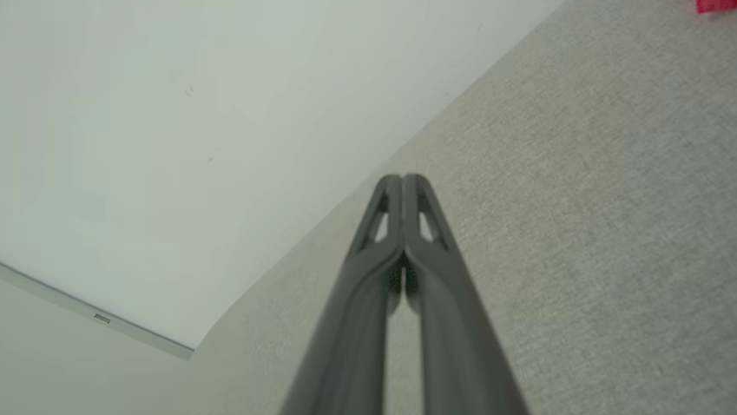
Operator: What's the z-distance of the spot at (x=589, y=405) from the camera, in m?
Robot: 0.174 m
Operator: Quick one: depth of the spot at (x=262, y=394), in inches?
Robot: 16.6 in
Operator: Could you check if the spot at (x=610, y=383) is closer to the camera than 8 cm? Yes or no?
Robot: no
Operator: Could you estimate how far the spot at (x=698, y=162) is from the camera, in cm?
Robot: 18.0 cm
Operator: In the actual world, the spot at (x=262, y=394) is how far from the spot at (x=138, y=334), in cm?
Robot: 92.7 cm
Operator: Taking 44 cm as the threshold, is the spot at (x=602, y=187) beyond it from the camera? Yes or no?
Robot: no
